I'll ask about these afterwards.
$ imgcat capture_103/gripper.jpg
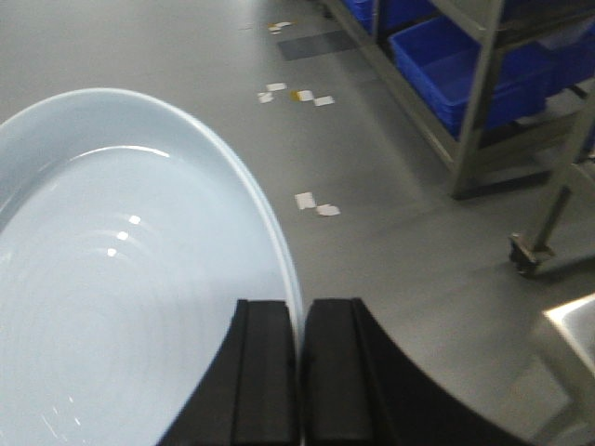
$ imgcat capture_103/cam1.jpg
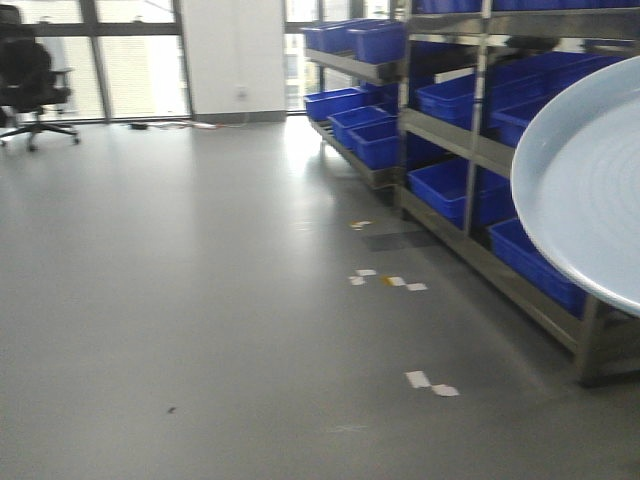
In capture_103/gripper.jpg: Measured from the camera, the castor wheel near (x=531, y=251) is 1.19 metres away.
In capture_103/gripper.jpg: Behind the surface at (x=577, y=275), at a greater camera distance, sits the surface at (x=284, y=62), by 0.83 metres.
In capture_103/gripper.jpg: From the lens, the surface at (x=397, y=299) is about 1.26 metres away.
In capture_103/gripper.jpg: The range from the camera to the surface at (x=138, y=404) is 0.16 metres.
